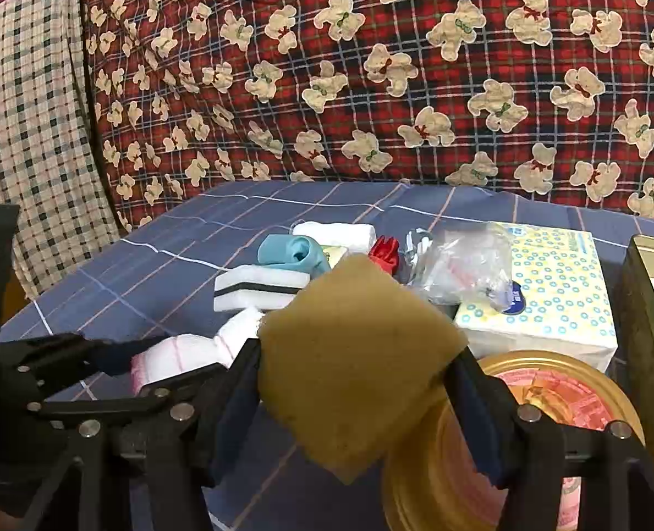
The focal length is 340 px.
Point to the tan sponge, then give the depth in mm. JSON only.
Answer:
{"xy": [355, 363], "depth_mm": 101}

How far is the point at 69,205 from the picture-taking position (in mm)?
769

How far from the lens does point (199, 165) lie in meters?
0.708

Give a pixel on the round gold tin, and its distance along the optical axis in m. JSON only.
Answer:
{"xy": [428, 494], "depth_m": 0.093}

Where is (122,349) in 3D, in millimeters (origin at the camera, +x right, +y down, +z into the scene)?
(-122, 50, 170)

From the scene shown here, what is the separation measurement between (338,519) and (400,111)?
44.6cm

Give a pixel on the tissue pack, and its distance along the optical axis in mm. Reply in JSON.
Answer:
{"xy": [553, 297], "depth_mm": 157}

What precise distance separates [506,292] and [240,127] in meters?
0.549

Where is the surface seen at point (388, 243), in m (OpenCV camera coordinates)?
(0.051, -0.018, 0.282)

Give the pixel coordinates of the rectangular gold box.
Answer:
(647,319)

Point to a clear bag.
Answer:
(460, 269)

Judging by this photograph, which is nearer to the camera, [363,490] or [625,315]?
[363,490]

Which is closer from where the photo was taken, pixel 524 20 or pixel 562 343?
pixel 562 343

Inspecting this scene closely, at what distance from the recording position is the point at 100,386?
0.719ft

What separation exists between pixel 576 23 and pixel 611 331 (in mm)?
366

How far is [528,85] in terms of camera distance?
0.314 m

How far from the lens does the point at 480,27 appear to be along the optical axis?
29.8cm

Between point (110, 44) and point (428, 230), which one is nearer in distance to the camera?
point (428, 230)

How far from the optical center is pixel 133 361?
172 mm

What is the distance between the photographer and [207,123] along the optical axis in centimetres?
62.5

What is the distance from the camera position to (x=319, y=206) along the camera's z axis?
0.464m

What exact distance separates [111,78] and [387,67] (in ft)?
2.526
